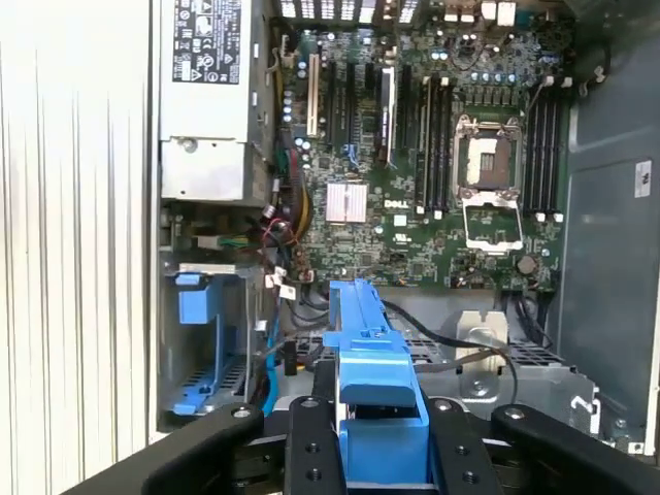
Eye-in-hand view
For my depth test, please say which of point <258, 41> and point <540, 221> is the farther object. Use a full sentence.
Given point <258, 41> and point <540, 221>, the farther one from the lens is point <540, 221>.

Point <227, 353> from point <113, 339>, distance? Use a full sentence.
Point <227, 353> and point <113, 339> sit about 19.2 cm from each other.

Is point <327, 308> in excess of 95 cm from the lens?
No

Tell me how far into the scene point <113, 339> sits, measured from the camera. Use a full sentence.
The scene depth at point <113, 339> is 50.0 cm.

